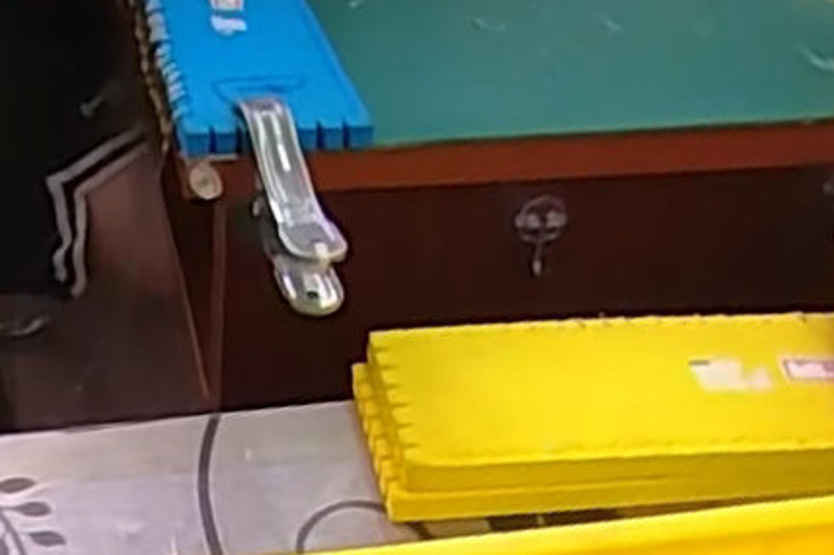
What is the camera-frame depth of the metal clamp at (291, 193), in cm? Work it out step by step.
Opposite edges: (253, 95), (331, 315)
Actual size parallel to the image plane ≈ 9.3 cm
Size in the image = √((331 − 253)² + (315 − 95)²) = 233 px
Focal length ≈ 1310 px
Depth = focal length × actual size / size in the image = 1310 × 9.3 / 233 = 52.3 cm
